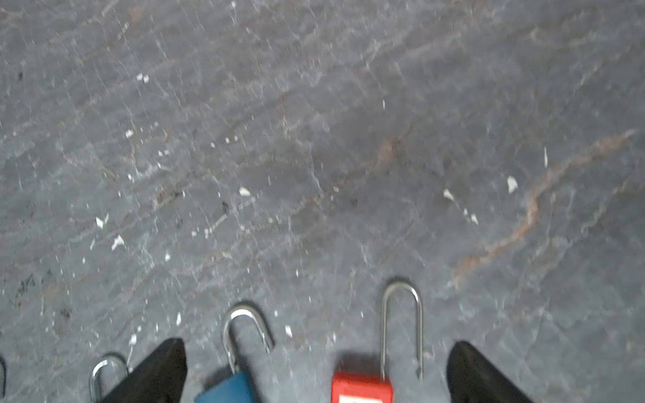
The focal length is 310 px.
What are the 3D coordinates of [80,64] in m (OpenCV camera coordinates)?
(-0.238, -0.127, 0.292)

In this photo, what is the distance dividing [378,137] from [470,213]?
0.089 m

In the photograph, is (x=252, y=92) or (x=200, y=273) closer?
(x=200, y=273)

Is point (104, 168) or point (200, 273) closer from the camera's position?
point (200, 273)

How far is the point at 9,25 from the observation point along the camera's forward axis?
12.22 inches

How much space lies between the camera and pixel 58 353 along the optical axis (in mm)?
244

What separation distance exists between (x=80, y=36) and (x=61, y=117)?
0.084 meters

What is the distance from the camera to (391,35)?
26.7 cm

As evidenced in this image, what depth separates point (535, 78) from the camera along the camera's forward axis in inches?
9.77

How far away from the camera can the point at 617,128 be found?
236 millimetres

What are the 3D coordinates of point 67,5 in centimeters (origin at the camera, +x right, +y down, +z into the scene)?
(-26.9, -19.5, 30.8)

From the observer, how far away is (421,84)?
25.6 cm

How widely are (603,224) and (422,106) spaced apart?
0.150 meters

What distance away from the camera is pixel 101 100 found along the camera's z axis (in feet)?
0.925

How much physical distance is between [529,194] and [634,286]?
8.3 cm

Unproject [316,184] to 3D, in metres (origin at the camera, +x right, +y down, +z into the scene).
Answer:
(-0.006, -0.014, 0.249)

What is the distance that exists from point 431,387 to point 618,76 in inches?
10.50

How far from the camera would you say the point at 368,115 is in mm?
256

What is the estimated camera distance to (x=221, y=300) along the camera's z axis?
9.44 inches

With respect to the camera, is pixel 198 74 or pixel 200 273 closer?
pixel 200 273

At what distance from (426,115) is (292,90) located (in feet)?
0.382
